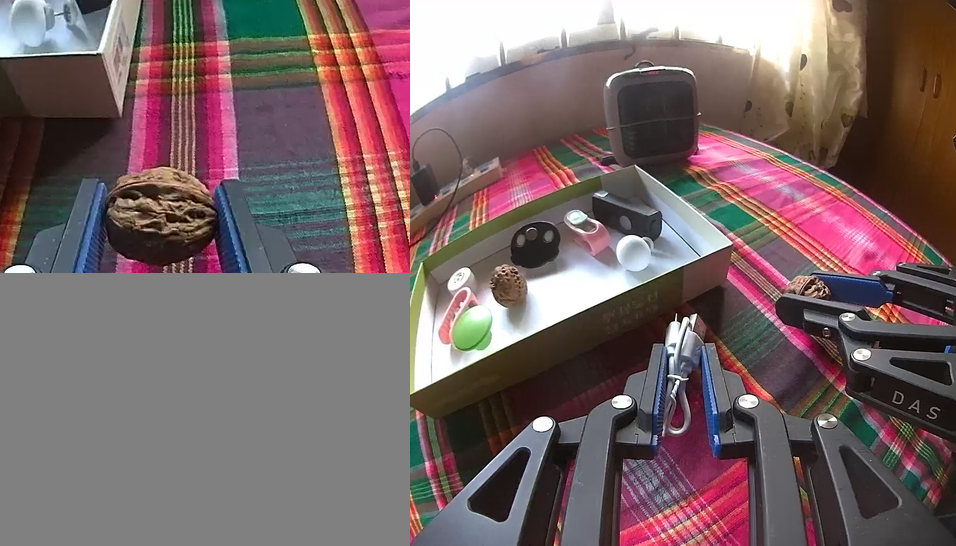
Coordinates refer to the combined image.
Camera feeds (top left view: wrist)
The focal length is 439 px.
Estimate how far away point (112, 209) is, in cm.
11.0
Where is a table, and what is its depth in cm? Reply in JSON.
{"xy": [371, 33], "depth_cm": 18.5}
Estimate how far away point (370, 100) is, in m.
0.161
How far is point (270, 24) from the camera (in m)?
0.197
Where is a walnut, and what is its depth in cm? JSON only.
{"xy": [160, 223], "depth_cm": 10.4}
